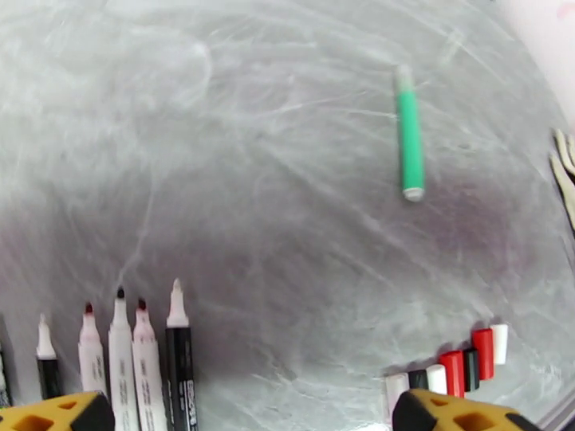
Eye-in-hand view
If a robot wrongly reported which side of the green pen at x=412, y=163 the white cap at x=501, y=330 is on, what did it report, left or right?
left

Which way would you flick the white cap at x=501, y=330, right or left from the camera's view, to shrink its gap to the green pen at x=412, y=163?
left

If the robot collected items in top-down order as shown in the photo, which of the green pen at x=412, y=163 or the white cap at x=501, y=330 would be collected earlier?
the green pen

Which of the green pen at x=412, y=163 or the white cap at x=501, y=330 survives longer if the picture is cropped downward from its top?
the white cap

